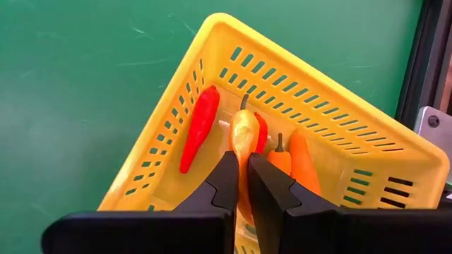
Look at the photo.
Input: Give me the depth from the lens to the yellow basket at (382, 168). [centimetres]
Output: 14.9 centimetres.
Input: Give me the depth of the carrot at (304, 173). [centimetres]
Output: 14.4 centimetres.
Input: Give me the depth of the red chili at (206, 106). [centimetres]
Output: 13.8 centimetres.
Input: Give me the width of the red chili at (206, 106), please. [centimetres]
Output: Just about 1.2 centimetres.
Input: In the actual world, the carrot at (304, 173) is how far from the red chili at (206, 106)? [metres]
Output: My estimate is 0.074 metres.
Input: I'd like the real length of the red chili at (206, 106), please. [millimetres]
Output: Looks like 57 millimetres.
